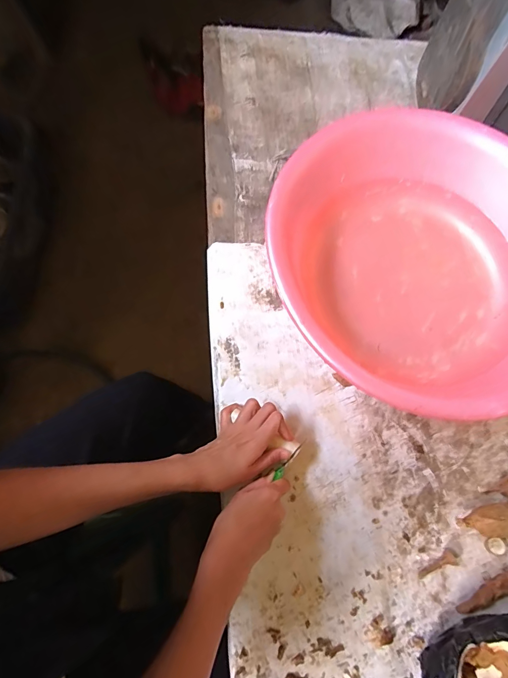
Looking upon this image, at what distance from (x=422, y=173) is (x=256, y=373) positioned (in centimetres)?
39.6

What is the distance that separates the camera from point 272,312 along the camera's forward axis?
52.6cm

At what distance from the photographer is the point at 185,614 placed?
0.961 feet

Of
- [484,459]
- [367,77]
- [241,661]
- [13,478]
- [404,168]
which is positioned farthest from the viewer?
[367,77]

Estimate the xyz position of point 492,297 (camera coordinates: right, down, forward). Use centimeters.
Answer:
(34.9, -5.8, 51.2)

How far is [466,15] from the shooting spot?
518mm

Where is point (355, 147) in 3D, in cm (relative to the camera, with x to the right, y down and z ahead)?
(14.4, -26.2, 52.3)

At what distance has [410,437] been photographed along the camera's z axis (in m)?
0.47

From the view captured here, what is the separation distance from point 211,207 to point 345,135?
0.713 ft

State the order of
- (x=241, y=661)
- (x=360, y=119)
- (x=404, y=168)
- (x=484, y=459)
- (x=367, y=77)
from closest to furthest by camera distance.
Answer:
(x=241, y=661)
(x=484, y=459)
(x=360, y=119)
(x=404, y=168)
(x=367, y=77)

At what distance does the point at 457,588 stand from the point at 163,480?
0.37m

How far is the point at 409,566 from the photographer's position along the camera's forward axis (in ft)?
1.34

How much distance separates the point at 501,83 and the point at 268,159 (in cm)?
34.5

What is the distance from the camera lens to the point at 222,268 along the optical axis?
54.7cm

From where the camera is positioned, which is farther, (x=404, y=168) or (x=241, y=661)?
(x=404, y=168)

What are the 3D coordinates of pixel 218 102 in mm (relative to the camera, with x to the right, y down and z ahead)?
(-54, -389, 653)

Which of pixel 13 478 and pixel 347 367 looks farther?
pixel 347 367

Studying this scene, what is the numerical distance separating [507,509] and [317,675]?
290mm

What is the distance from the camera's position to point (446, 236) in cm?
55.1

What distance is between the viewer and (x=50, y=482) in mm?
321

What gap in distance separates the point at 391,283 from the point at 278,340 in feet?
0.62

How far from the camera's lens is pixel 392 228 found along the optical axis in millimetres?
563

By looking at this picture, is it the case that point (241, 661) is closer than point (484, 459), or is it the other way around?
point (241, 661)
